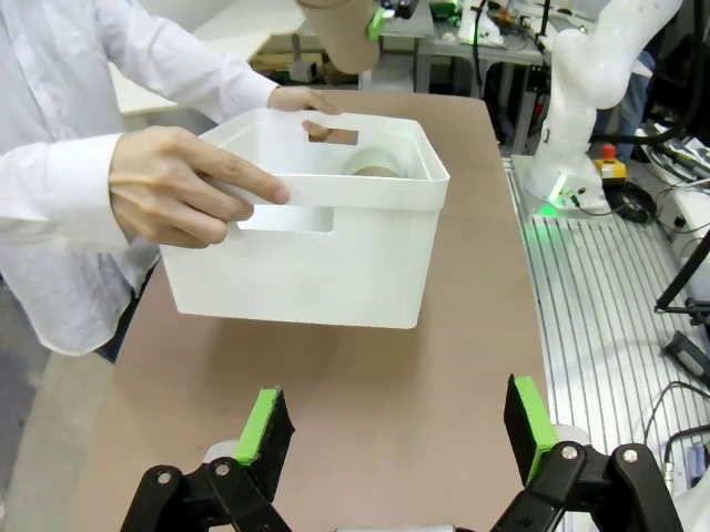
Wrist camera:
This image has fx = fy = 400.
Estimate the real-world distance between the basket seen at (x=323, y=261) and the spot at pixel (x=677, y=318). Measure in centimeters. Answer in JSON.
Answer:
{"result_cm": 82.0}
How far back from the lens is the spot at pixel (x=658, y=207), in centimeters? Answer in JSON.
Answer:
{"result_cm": 89.9}
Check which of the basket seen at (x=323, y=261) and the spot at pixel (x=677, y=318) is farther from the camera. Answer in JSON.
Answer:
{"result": "spot at pixel (x=677, y=318)"}
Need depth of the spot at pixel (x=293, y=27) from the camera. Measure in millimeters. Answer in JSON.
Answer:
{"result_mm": 1705}
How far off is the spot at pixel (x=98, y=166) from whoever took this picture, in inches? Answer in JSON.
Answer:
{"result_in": 9.2}
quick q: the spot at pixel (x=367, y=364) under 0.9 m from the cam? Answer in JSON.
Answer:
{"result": true}
